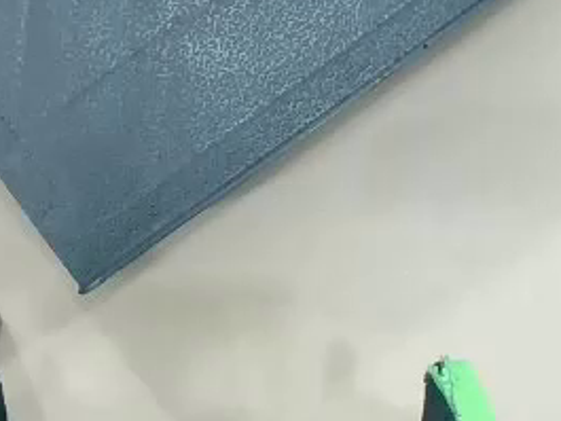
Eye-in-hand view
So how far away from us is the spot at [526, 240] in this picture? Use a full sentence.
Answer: The spot at [526, 240] lies at roughly 24.8 cm from the camera.
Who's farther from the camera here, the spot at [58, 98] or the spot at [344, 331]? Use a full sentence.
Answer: Measured from the camera, the farther of the spot at [58, 98] and the spot at [344, 331] is the spot at [344, 331].
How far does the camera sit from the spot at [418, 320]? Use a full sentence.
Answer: The distance between the lens and the spot at [418, 320] is 24.7 cm.
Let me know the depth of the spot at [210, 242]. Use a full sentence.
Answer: The camera sees the spot at [210, 242] at a depth of 25.0 cm.
